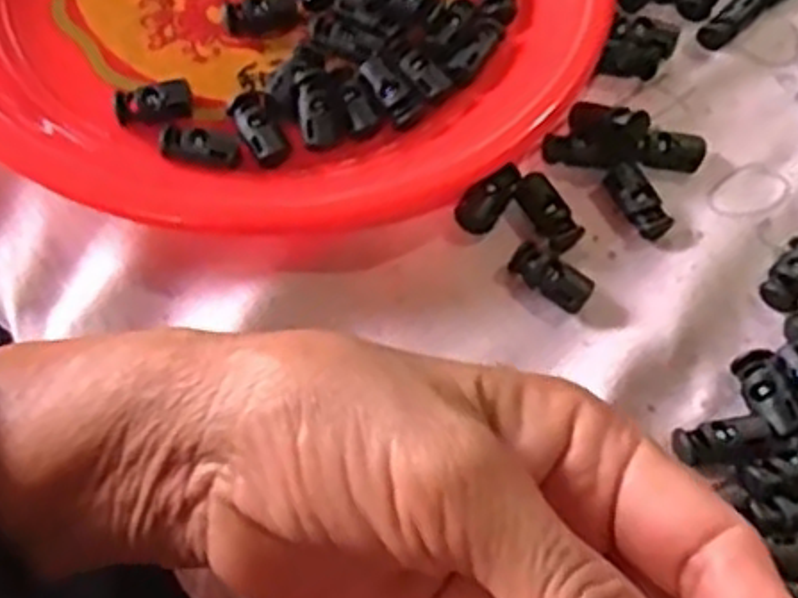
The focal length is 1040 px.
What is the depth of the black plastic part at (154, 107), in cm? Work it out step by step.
Edges: (115, 113), (194, 99)
Actual size ≈ 2.8 cm
Size in the image = √((194 - 115)² + (113 - 99)²) = 80 px
Distance = focal length · actual size / size in the image = 1040 · 2.8 / 80 = 36.4 cm
